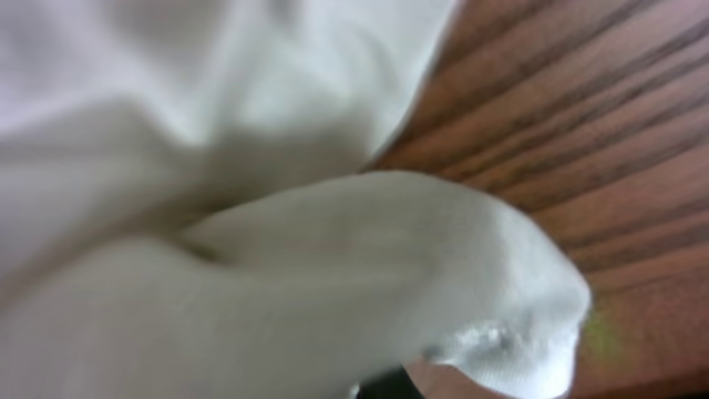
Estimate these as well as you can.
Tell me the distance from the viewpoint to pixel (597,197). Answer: 0.080 m
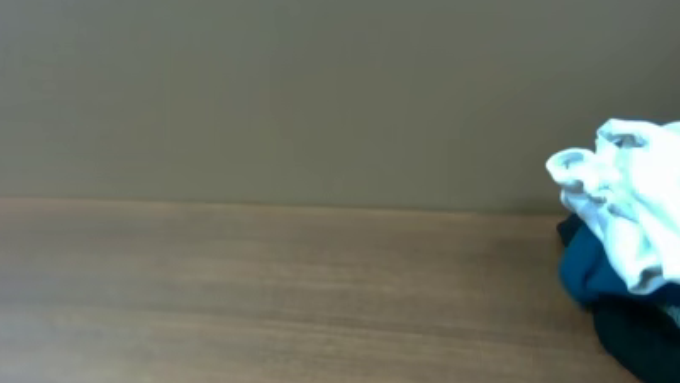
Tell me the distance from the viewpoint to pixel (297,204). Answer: 0.663 m
